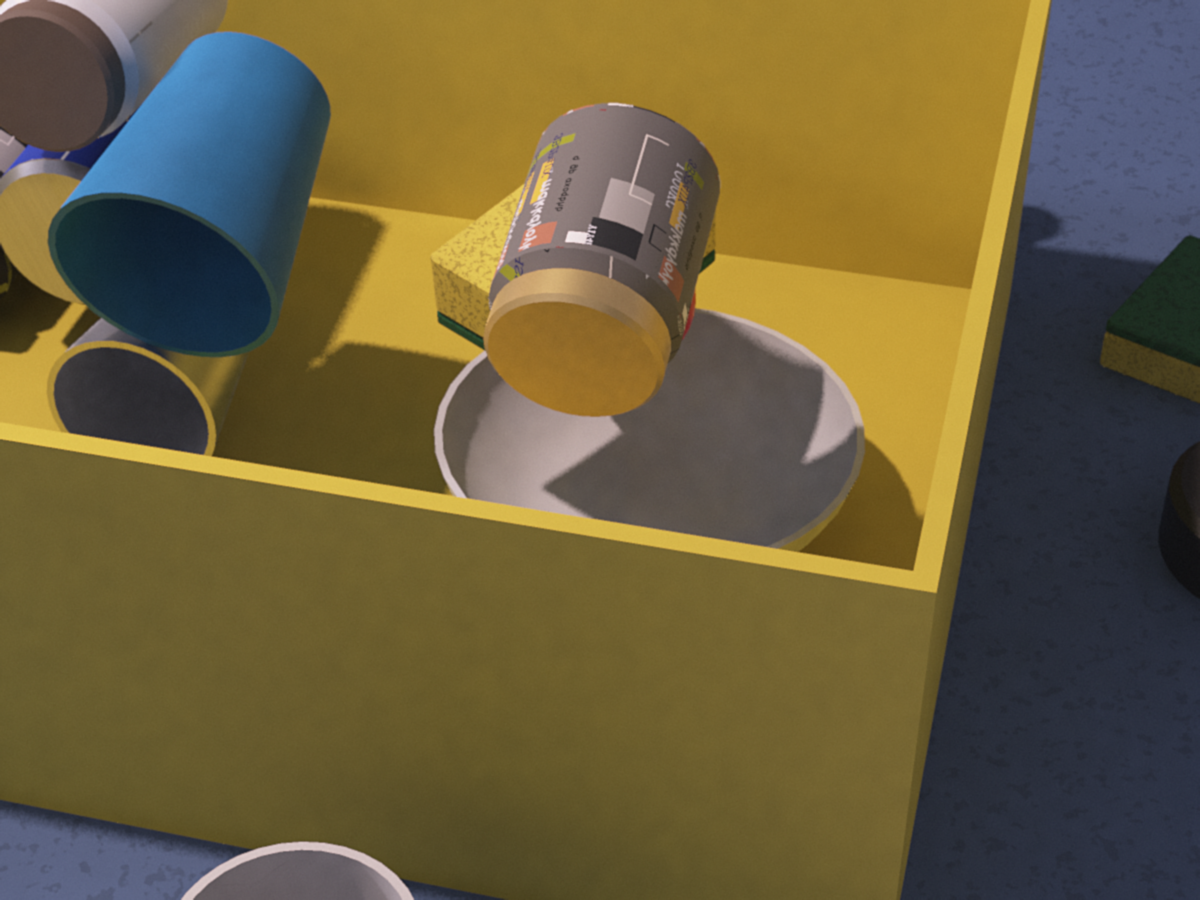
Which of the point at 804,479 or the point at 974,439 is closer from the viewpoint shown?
the point at 974,439

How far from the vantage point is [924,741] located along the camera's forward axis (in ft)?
2.46

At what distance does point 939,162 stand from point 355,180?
0.28 metres

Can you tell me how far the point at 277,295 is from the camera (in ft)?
2.73

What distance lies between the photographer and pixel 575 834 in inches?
28.54

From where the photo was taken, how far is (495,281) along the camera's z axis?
29.98 inches

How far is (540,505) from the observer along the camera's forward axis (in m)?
0.90

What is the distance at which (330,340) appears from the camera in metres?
1.00

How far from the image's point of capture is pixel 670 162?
0.77 meters

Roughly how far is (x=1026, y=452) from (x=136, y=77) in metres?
0.40

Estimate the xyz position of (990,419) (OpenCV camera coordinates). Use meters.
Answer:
(0.168, -0.013, 0.957)

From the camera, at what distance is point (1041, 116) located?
1.15 metres

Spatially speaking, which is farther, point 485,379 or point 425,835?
point 485,379

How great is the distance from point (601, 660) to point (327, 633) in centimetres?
8.8

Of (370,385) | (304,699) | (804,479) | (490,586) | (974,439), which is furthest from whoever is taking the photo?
(370,385)

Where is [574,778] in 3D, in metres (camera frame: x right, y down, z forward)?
(-0.008, 0.104, 0.708)

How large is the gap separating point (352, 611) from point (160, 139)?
233mm
